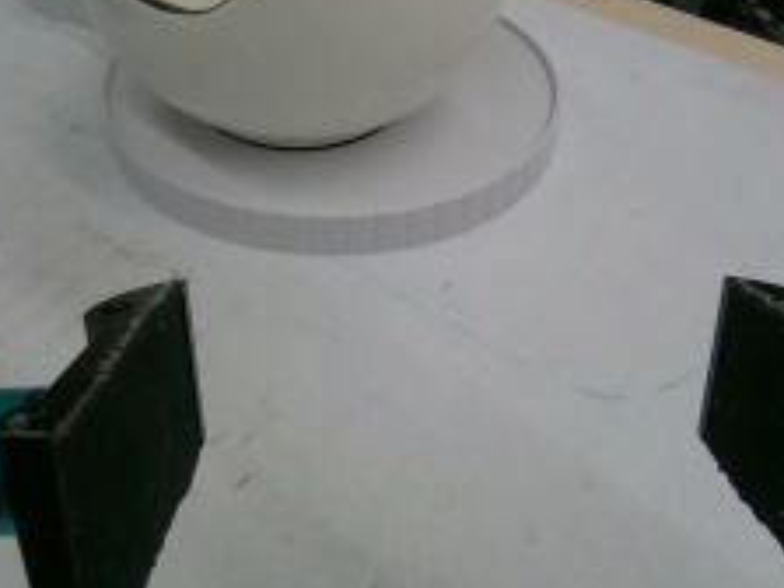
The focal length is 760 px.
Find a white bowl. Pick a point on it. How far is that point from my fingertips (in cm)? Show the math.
Where the fingertips would meet: pixel (450, 414), depth ~ 11.2 cm
White bowl: pixel (295, 47), depth ~ 19.8 cm
Forward = object depth - fingertip depth = 19.8 - 11.2 = 8.6 cm
Right of the fingertips ~ -3.4 cm
Down from the fingertips ~ -9.1 cm
Distance = sqrt(forward**2 + right**2 + down**2) = sqrt(8.6**2 + (-3.4)**2 + (-9.1)**2) = 13.0 cm
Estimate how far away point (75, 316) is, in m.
0.220
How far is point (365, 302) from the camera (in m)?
0.228
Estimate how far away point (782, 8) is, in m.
1.691
